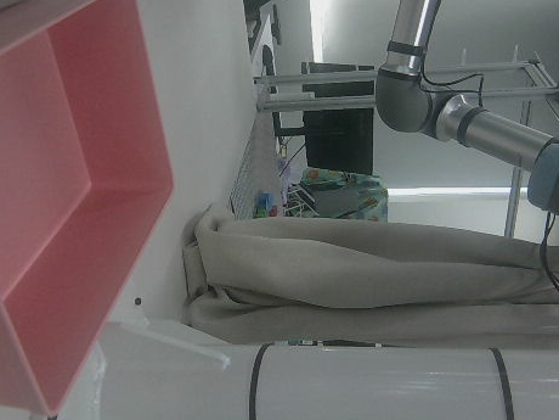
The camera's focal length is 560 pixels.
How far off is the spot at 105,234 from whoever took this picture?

Approximately 57.1 centimeters.

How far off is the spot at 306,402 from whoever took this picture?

Approximately 61.0 centimeters.

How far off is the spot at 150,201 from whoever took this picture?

Approximately 62.5 centimeters.

